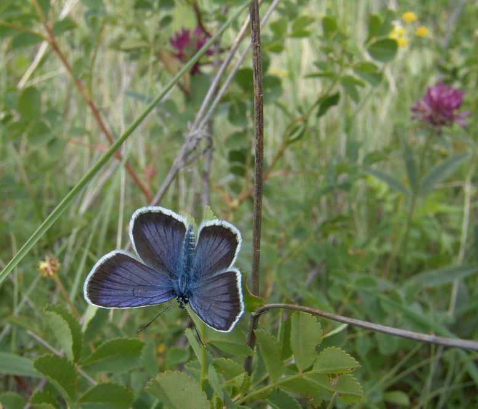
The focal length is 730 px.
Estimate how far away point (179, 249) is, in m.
0.148
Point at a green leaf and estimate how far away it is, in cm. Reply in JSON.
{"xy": [114, 356], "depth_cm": 15.1}
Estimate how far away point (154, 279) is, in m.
0.140
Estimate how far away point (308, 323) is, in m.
0.126
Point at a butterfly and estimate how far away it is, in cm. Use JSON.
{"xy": [173, 268], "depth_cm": 14.6}
